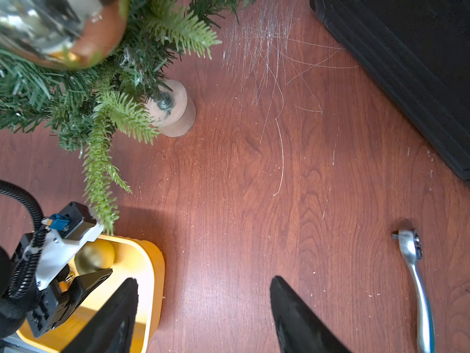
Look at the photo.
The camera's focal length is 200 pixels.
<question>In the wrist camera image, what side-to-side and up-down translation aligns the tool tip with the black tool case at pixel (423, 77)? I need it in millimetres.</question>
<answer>Right by 233 millimetres / up by 79 millimetres</answer>
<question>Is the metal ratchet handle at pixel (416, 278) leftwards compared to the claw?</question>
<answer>No</answer>
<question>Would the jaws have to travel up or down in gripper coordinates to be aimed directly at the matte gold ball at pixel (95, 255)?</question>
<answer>Down</answer>
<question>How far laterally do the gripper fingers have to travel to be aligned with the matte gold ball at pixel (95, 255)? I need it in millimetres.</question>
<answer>Left by 181 millimetres</answer>
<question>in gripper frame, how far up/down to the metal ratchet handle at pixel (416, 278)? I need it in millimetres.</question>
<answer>Down by 120 millimetres</answer>
